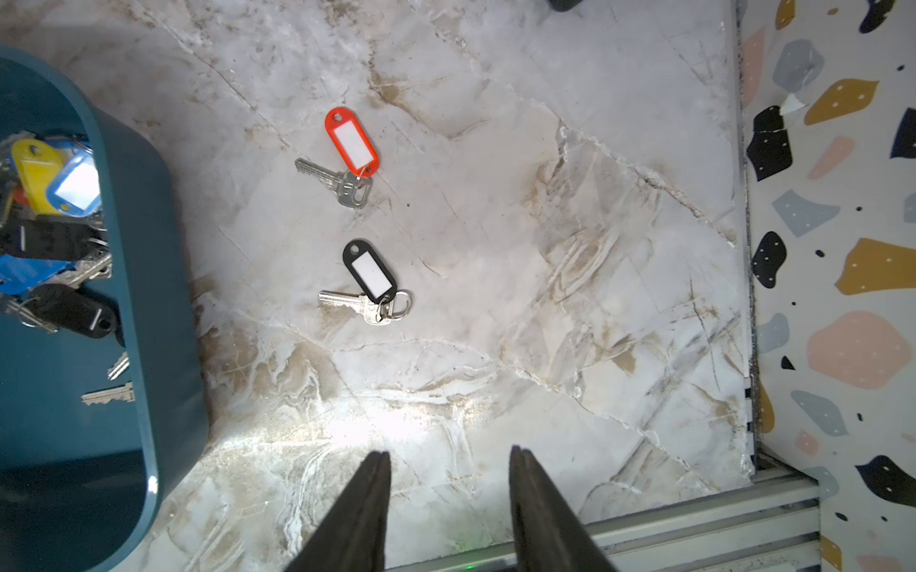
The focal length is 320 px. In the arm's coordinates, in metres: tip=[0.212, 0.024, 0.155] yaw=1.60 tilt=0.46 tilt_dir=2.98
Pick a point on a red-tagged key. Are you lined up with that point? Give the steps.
Red-tagged key: at (341, 124)
Going straight down, the gripper lands at: (434, 354)
Error right in the picture ≈ -0.067 m
Error up in the picture ≈ 0.152 m
Picture right, in the arm's axes = (cos(yaw), sin(yaw)) = (cos(1.60), sin(1.60)) = (-0.029, 1.000)
Picture up, in the arm's axes = (-sin(yaw), cos(yaw)) = (-1.000, -0.029)
Move = error right * picture right + error up * picture up = -0.067 * (-0.029, 1.000) + 0.152 * (-1.000, -0.029) = (-0.150, -0.071) m
New position = tip + move = (0.212, 0.024) + (-0.150, -0.071) = (0.062, -0.047) m
Length of the move = sqrt((-0.150)^2 + (-0.071)^2) = 0.166 m
Lined up (within 0.02 m)? 0.166 >= 0.02, so no
